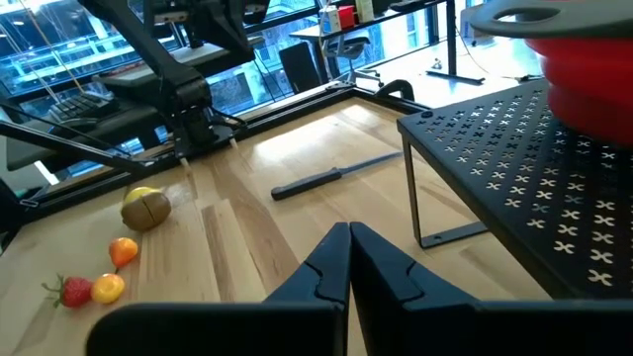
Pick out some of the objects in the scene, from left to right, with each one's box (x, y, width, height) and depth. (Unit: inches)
red strawberry: [42, 274, 50, 35], 14.1 in
black keyboard: [49, 92, 70, 30], 38.1 in
orange small fruit: [90, 274, 35, 30], 13.9 in
orange small fruit: [109, 237, 29, 31], 16.1 in
brown kiwi: [121, 191, 50, 40], 18.4 in
yellow round fruit: [124, 187, 36, 18], 19.4 in
black handled knife: [271, 152, 132, 49], 18.4 in
office chair: [326, 31, 58, 56], 132.3 in
red box: [338, 6, 17, 23], 89.1 in

